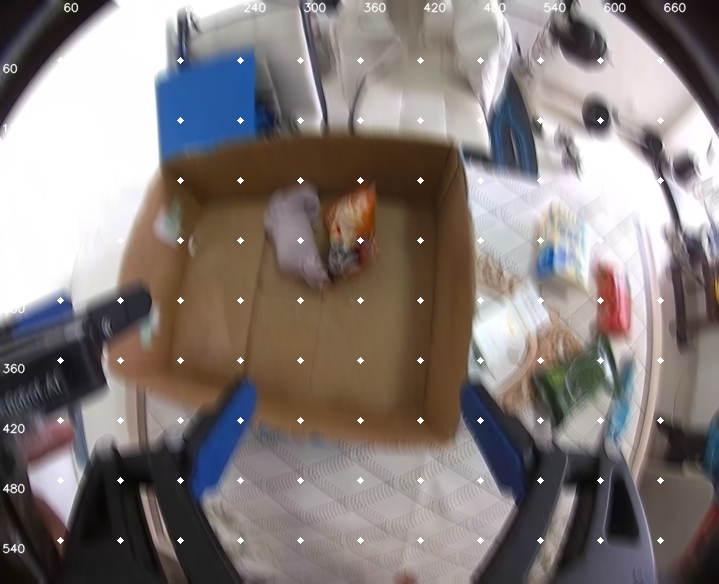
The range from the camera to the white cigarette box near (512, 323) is 0.274 meters.
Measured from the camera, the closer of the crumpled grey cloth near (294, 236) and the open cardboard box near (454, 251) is the open cardboard box.
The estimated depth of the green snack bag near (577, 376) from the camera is 0.237 meters.
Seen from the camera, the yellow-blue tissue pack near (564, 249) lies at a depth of 0.248 meters.
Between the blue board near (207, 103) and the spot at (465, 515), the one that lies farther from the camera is the blue board near (207, 103).
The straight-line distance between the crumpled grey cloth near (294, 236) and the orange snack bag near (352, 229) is 0.060 meters.
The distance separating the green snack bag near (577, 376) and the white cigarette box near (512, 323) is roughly 0.110 meters.
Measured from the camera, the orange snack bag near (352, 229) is 0.260 meters away.
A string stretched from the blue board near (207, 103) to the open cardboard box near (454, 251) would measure 0.740 meters.
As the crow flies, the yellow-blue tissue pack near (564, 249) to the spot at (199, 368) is 0.459 meters.
